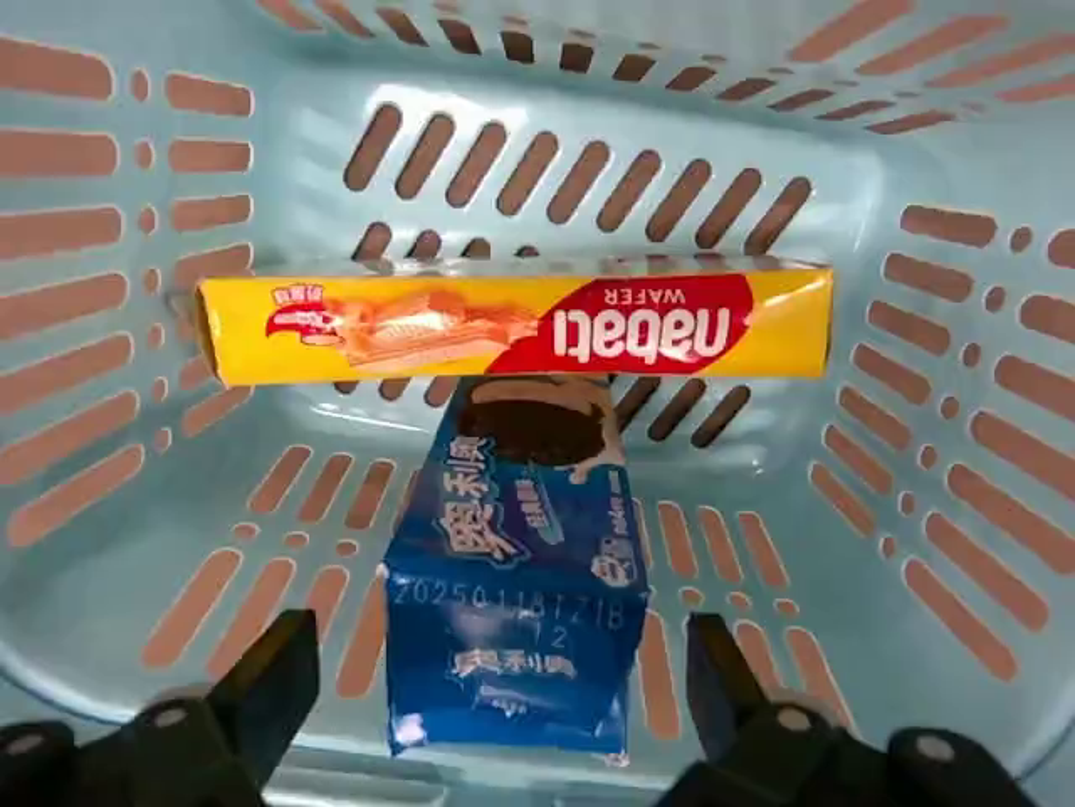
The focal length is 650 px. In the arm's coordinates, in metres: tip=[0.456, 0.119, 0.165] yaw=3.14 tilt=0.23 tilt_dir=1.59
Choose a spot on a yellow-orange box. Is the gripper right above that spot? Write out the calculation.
Yellow-orange box: pixel (513, 325)
Going straight down, the gripper lands at: (506, 624)
Offset right in the image ~ 0.000 m
Offset up in the image ~ 0.058 m
Image right, in the arm's axes = (cos(yaw), sin(yaw)) = (cos(3.14), sin(3.14)) = (-1.000, 0.002)
Image up, in the arm's axes = (-sin(yaw), cos(yaw)) = (-0.002, -1.000)
Move = offset right * image right + offset up * image up = 0.000 * (-1.000, 0.002) + 0.058 * (-0.002, -1.000) = (0.000, -0.058) m
Goal = tip + move = (0.456, 0.119) + (0.000, -0.058) = (0.456, 0.061) m
Distance to move = sqrt(0.000**2 + (-0.058)**2) = 0.058 m
Lined up (within 0.02 m)? 0.058 >= 0.02, so no
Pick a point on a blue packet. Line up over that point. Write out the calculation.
Blue packet: pixel (513, 607)
Going straight down, the gripper lands at: (506, 624)
Offset right in the image ~ 0.002 m
Offset up in the image ~ 0.012 m
Image right, in the arm's axes = (cos(yaw), sin(yaw)) = (cos(3.14), sin(3.14)) = (-1.000, 0.002)
Image up, in the arm's axes = (-sin(yaw), cos(yaw)) = (-0.002, -1.000)
Move = offset right * image right + offset up * image up = 0.002 * (-1.000, 0.002) + 0.012 * (-0.002, -1.000) = (-0.002, -0.012) m
Goal = tip + move = (0.456, 0.119) + (-0.002, -0.012) = (0.454, 0.107) m
Distance to move = sqrt((-0.002)**2 + (-0.012)**2) = 0.012 m
Lined up before the move (within 0.02 m)? 0.012 < 0.02, so yes
